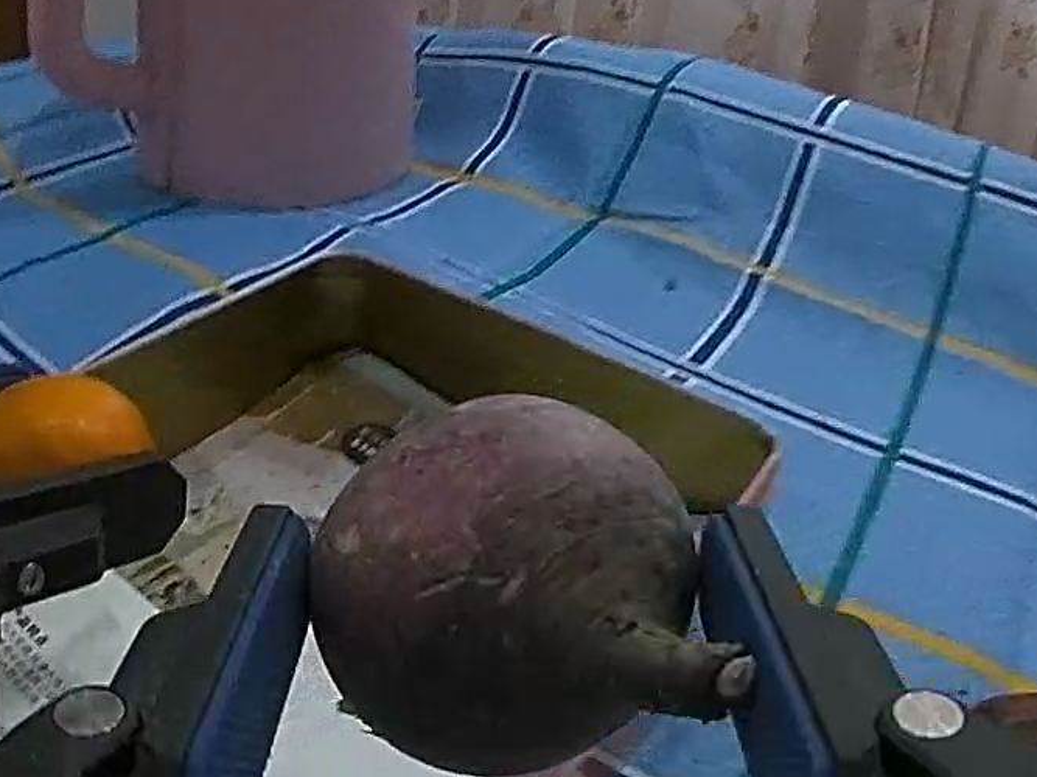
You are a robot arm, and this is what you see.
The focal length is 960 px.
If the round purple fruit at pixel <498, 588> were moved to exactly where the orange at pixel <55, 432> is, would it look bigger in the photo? no
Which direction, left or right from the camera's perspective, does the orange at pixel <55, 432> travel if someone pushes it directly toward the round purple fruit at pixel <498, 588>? right
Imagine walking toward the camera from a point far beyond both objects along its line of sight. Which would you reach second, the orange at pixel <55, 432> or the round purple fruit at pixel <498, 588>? the round purple fruit
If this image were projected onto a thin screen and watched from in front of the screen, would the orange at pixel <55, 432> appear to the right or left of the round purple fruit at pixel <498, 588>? left
